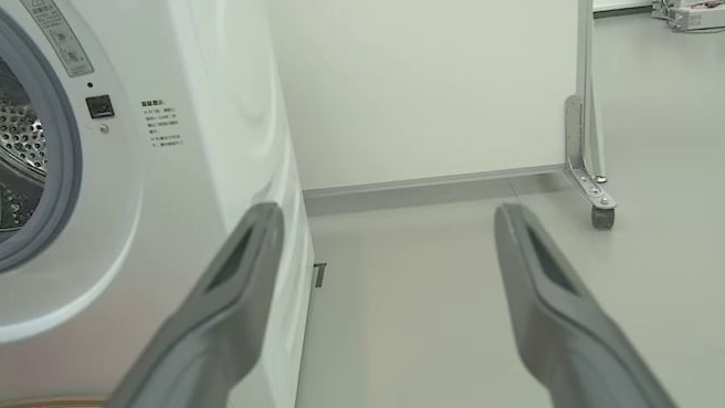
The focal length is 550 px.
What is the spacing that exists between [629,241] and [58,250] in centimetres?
84.9

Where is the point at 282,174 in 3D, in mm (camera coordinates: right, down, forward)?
(-127, -47, 855)

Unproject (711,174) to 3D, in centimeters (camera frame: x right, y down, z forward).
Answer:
(71.3, -6.1, 110.4)

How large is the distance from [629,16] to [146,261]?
3.39 metres

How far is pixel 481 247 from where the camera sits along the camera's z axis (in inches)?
40.86

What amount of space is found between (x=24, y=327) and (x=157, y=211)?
0.22m

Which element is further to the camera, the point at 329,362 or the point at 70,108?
the point at 329,362

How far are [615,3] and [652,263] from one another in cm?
291.5

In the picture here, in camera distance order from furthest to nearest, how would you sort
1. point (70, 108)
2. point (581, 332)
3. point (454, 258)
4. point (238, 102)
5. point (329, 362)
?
point (454, 258)
point (329, 362)
point (238, 102)
point (70, 108)
point (581, 332)

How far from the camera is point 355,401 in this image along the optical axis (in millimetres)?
717

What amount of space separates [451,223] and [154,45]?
0.79 meters

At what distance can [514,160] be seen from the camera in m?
1.16

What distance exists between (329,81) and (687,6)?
2.48 meters

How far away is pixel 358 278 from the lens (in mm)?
1010

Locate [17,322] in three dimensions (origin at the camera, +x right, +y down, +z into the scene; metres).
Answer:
(-0.382, 0.131, 0.597)

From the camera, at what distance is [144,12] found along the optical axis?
1.537 ft

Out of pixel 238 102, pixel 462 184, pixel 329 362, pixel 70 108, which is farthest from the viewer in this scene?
pixel 462 184

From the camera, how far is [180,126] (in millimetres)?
503

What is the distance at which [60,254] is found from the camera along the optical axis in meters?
0.58

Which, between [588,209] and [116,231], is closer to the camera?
[116,231]

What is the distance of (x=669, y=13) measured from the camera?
287.1 cm

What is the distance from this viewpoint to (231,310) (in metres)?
0.08

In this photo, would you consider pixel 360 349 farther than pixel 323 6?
No
